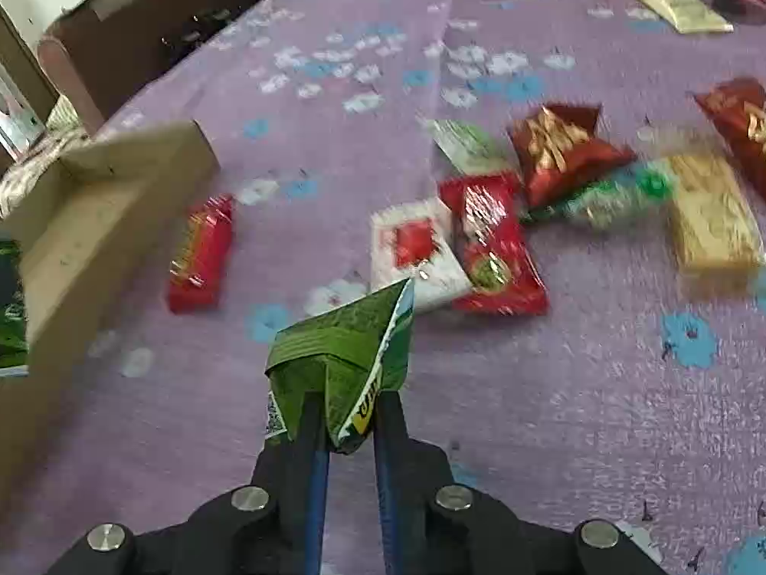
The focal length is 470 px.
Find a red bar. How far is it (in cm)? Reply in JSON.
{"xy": [201, 255], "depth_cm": 22.5}
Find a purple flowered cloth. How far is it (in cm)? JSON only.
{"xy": [584, 416], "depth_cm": 12.9}
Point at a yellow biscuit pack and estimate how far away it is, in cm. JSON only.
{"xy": [715, 217], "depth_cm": 14.1}
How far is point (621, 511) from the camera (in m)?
0.10
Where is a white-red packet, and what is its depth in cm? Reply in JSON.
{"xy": [416, 255], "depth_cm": 17.4}
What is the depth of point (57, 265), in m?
0.30
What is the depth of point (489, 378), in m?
0.15
